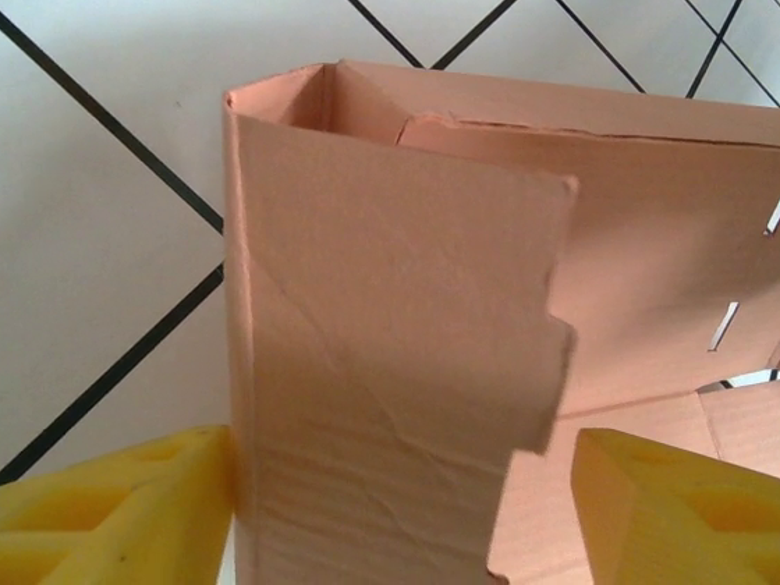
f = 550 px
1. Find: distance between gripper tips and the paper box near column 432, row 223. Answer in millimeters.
The paper box near column 432, row 223 is located 49 millimeters from the end effector's fingertips.
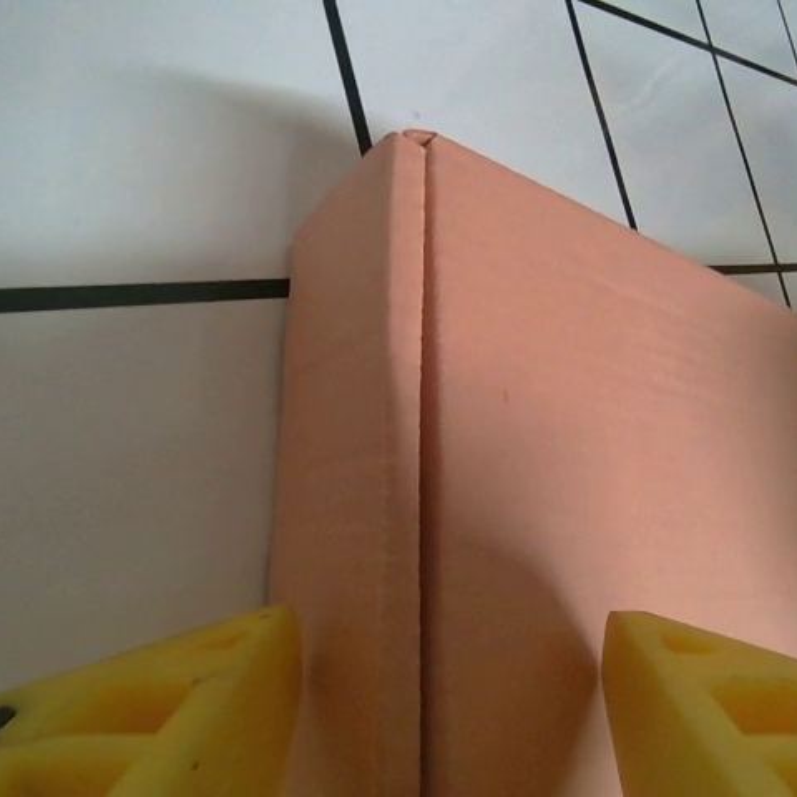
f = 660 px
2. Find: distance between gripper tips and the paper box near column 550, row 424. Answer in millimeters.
The paper box near column 550, row 424 is located 36 millimeters from the end effector's fingertips.
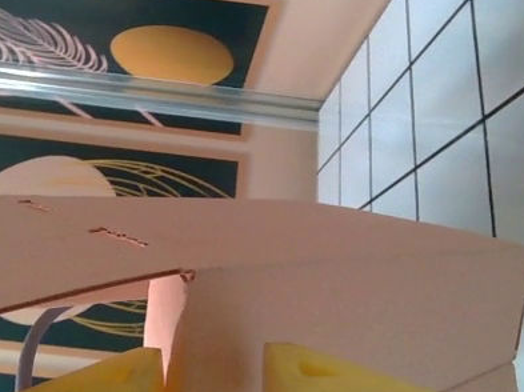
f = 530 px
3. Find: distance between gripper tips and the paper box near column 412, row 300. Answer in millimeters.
The paper box near column 412, row 300 is located 72 millimeters from the end effector's fingertips.
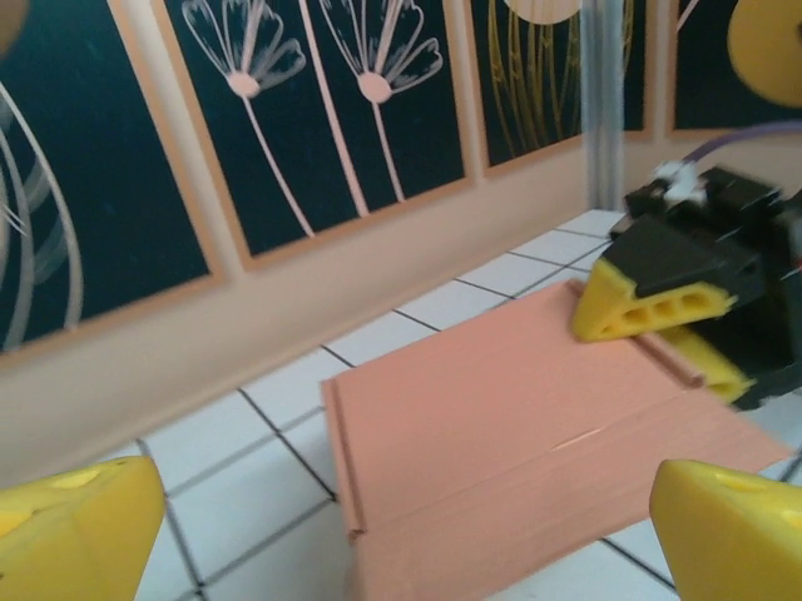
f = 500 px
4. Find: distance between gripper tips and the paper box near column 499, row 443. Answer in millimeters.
The paper box near column 499, row 443 is located 119 millimeters from the end effector's fingertips.
